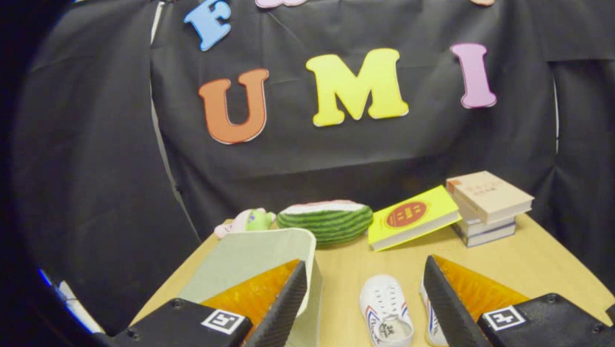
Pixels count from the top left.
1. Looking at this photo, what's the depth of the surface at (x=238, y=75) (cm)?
87.0 cm
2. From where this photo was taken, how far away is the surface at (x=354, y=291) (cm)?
50.9 cm
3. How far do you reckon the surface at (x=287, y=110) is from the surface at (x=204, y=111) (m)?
0.407 m
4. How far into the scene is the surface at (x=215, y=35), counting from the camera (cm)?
83.9 cm
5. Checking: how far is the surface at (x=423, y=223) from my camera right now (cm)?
55.9 cm
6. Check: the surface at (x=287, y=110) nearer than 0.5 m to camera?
Nope
